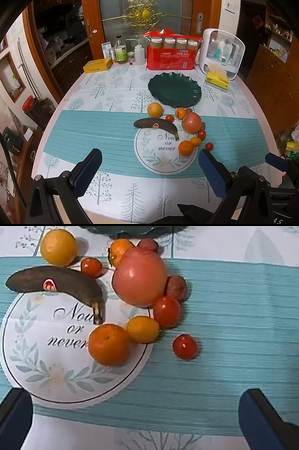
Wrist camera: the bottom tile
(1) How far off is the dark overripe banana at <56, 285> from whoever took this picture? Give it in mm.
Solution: The camera is 384 millimetres from the dark overripe banana at <56, 285>.
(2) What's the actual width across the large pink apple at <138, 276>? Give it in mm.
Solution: Approximately 61 millimetres.
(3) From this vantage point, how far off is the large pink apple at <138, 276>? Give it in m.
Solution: Depth: 0.339 metres.
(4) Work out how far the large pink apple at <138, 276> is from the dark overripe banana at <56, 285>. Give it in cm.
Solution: ~11.5 centimetres
